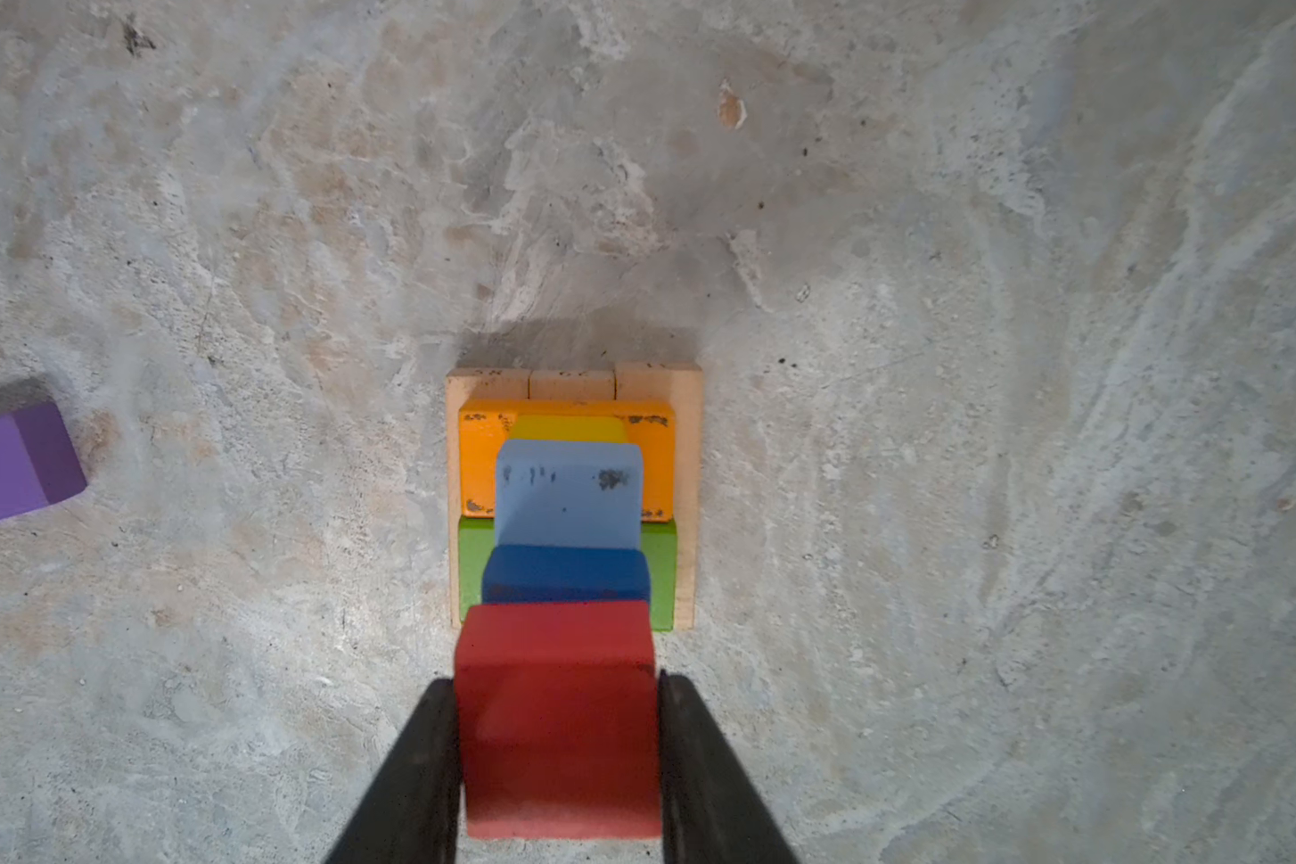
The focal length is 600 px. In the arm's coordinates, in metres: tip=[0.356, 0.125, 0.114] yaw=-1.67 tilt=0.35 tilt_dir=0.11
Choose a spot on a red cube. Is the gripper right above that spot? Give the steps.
Red cube: pixel (550, 665)
Going straight down, the gripper lands at: (552, 715)
Error right in the image ≈ 0.000 m
Error up in the image ≈ 0.010 m
Image right, in the arm's axes = (cos(yaw), sin(yaw)) = (cos(-1.67), sin(-1.67)) = (-0.099, -0.995)
Image up, in the arm's axes = (-sin(yaw), cos(yaw)) = (0.995, -0.099)
Move = error right × image right + error up × image up = 0.000 × (-0.099, -0.995) + 0.010 × (0.995, -0.099) = (0.010, -0.001) m
New position = tip + move = (0.356, 0.125) + (0.010, -0.001) = (0.366, 0.124) m
Distance to move = √(0.010² + (-0.001)²) = 0.010 m
Lined up (within 0.02 m)? 0.010 < 0.02, so yes
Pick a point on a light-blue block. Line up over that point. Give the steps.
Light-blue block: pixel (568, 487)
Going straight down, the gripper lands at: (552, 715)
Error right in the image ≈ 0.001 m
Error up in the image ≈ 0.026 m
Image right, in the arm's axes = (cos(yaw), sin(yaw)) = (cos(-1.67), sin(-1.67)) = (-0.099, -0.995)
Image up, in the arm's axes = (-sin(yaw), cos(yaw)) = (0.995, -0.099)
Move = error right × image right + error up × image up = 0.001 × (-0.099, -0.995) + 0.026 × (0.995, -0.099) = (0.026, -0.004) m
New position = tip + move = (0.356, 0.125) + (0.026, -0.004) = (0.382, 0.121) m
Distance to move = √(0.026² + (-0.004)²) = 0.026 m
Lined up to begin with (within 0.02 m)? 0.026 ≥ 0.02, so no
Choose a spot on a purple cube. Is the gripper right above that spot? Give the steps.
Purple cube: pixel (10, 460)
Going straight down, the gripper lands at: (552, 715)
Error right in the image ≈ -0.173 m
Error up in the image ≈ 0.015 m
Image right, in the arm's axes = (cos(yaw), sin(yaw)) = (cos(-1.67), sin(-1.67)) = (-0.099, -0.995)
Image up, in the arm's axes = (-sin(yaw), cos(yaw)) = (0.995, -0.099)
Move = error right × image right + error up × image up = -0.173 × (-0.099, -0.995) + 0.015 × (0.995, -0.099) = (0.032, 0.171) m
New position = tip + move = (0.356, 0.125) + (0.032, 0.171) = (0.388, 0.296) m
Distance to move = √(0.032² + 0.171²) = 0.174 m
Lined up (within 0.02 m)? 0.174 ≥ 0.02, so no
